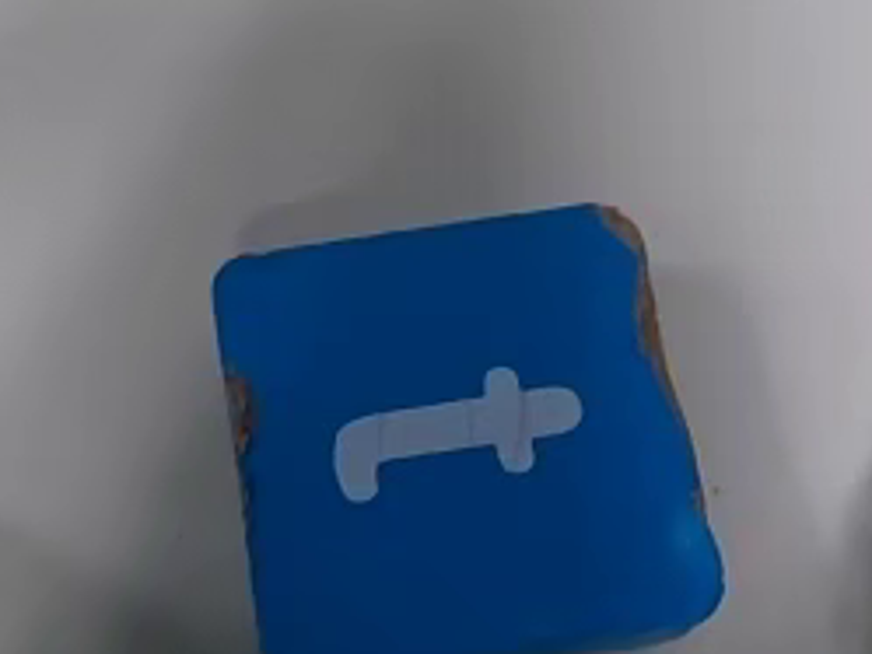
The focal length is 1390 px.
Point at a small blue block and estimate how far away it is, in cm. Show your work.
Pixel: (471, 466)
Endpoints: (242, 482), (682, 412)
Size in pixels = √((682 − 242)² + (482 − 412)²) = 446 px
Real size ≈ 3.0 cm
Distance = focal length × real size ÷ size in pixels = 1390 × 3.0 ÷ 446 = 9.3 cm
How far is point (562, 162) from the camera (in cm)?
12.3
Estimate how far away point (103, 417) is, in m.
0.12
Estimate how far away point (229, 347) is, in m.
0.10
